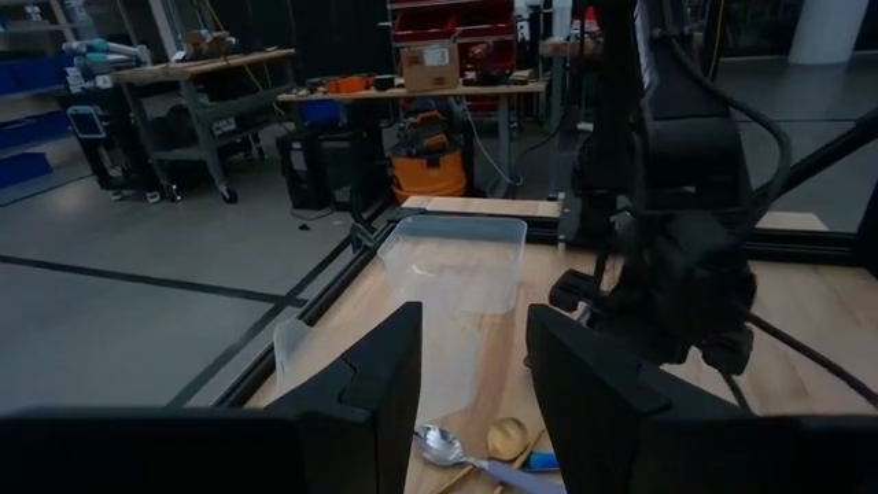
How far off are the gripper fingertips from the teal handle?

Approximately 346 mm

